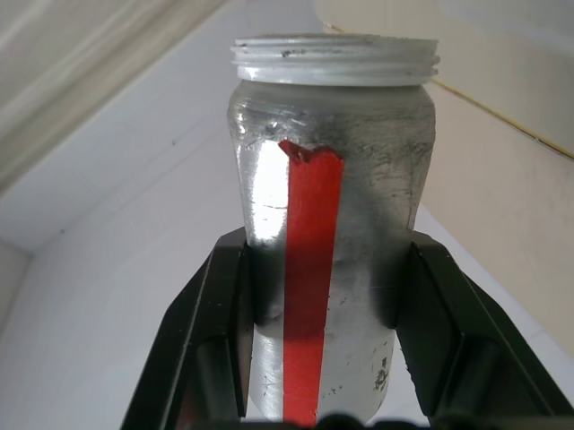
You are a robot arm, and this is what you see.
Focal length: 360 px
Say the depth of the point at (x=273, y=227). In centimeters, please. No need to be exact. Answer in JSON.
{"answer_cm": 7}

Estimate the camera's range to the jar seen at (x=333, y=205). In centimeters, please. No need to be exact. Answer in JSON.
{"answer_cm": 7}

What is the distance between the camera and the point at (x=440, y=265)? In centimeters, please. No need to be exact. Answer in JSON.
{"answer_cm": 7}

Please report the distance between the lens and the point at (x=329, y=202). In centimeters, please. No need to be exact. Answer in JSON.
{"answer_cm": 6}

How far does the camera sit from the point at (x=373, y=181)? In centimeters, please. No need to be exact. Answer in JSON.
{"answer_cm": 6}

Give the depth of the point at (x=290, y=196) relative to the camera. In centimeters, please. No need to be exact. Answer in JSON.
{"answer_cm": 7}

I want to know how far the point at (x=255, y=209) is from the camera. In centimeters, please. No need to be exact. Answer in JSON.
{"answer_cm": 7}

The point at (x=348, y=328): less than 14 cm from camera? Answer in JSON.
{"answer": true}

